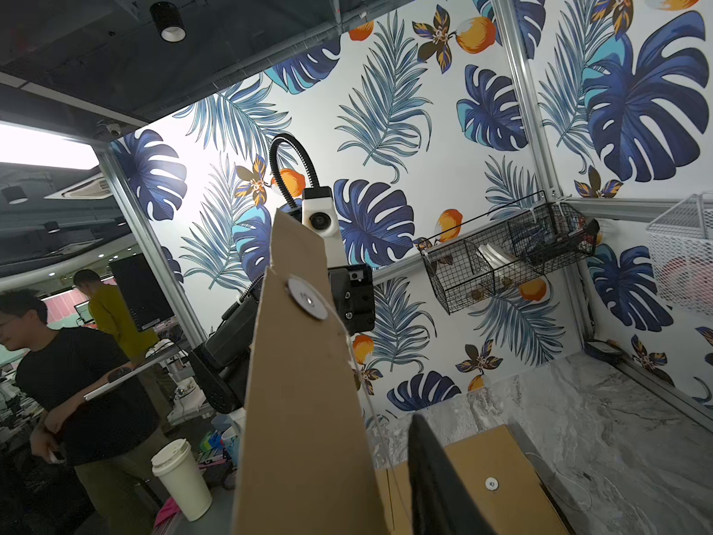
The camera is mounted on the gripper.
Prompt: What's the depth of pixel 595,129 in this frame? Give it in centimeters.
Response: 57.2cm.

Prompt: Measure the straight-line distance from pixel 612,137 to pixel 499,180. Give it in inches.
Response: 10.1in.

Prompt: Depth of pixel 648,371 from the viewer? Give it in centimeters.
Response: 68.8cm.

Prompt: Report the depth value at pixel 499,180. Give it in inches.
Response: 30.4in.

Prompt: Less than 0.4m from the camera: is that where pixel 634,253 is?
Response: Nope.

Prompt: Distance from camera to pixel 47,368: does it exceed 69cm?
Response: Yep.

